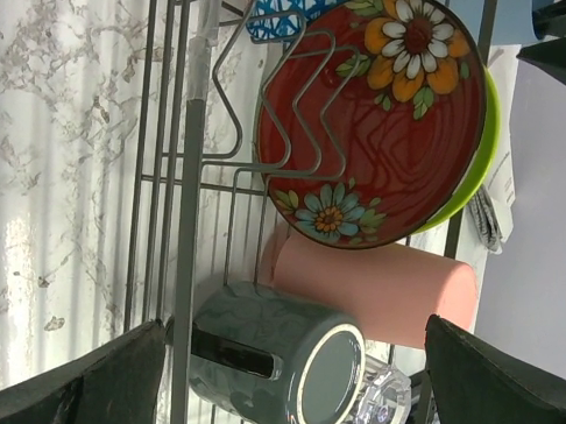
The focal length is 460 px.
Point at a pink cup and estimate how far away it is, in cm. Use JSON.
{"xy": [374, 294], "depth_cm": 29.5}
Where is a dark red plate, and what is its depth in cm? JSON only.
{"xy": [374, 120], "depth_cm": 29.1}
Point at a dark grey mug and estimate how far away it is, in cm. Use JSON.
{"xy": [270, 364], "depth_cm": 24.5}
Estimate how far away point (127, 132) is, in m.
0.266
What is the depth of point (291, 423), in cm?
25.2
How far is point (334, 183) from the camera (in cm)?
30.9
